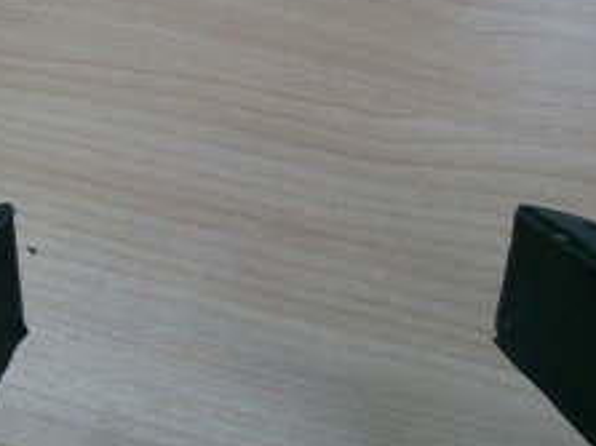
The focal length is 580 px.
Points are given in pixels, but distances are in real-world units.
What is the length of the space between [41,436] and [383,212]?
99mm

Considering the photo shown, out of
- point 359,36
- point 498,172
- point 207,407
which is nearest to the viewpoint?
point 207,407

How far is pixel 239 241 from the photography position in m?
0.150

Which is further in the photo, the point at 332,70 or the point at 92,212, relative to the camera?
the point at 332,70

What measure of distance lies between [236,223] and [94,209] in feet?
0.126

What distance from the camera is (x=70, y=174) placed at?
156 mm

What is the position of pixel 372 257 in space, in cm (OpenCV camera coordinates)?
(1.8, 0.9, 15.1)

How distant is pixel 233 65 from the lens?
7.38 inches

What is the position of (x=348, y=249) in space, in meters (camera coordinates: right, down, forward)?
(0.012, 0.007, 0.152)

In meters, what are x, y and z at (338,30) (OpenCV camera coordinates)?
(0.013, -0.066, 0.202)

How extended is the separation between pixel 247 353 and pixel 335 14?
129 mm

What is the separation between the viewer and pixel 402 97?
0.608 ft

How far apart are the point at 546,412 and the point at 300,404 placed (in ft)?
0.171

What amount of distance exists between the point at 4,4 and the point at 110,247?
11.7cm

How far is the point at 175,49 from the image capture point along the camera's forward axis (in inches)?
7.47

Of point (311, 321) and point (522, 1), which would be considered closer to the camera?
point (311, 321)

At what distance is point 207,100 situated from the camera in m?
0.178

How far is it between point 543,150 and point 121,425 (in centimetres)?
13.7

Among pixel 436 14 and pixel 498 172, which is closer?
pixel 498 172

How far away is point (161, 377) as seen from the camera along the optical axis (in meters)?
0.128

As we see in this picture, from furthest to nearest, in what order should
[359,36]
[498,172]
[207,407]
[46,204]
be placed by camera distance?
[359,36]
[498,172]
[46,204]
[207,407]

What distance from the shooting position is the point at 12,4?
0.645 ft

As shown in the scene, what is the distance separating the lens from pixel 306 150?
0.169 metres
